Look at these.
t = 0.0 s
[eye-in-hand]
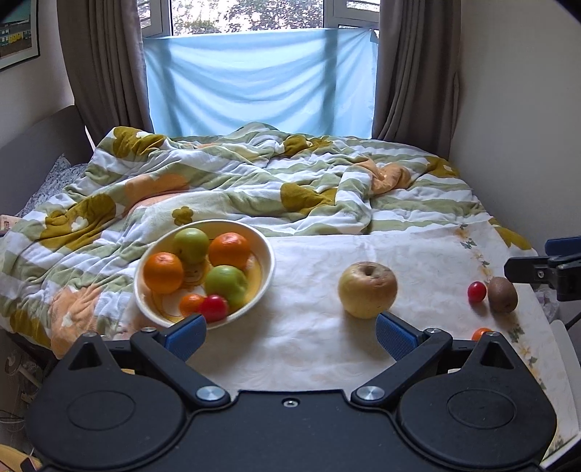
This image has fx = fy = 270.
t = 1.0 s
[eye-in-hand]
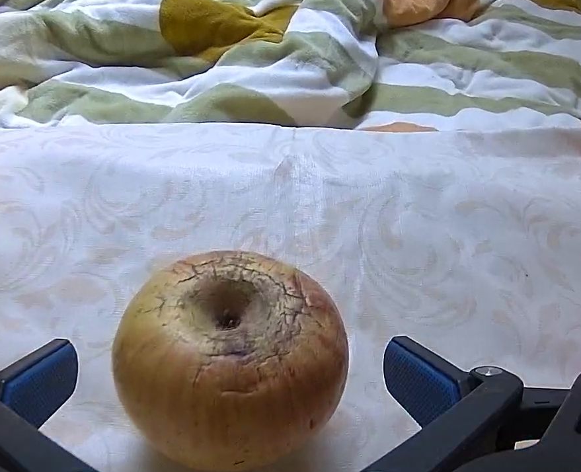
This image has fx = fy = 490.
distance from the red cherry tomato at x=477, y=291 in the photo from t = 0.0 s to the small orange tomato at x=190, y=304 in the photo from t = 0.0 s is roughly 374 mm
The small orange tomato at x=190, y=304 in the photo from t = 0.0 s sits 283 mm from the camera.
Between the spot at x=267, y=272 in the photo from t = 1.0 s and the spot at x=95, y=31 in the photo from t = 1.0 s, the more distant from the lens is the spot at x=95, y=31 in the photo from t = 1.0 s.
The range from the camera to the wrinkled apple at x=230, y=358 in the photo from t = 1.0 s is 121 mm.
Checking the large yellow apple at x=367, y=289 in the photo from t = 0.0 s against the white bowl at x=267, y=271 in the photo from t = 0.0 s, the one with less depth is the large yellow apple.
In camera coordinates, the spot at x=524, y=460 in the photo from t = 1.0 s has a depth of 65 mm.
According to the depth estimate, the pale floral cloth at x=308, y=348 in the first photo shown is 287 mm from the camera.
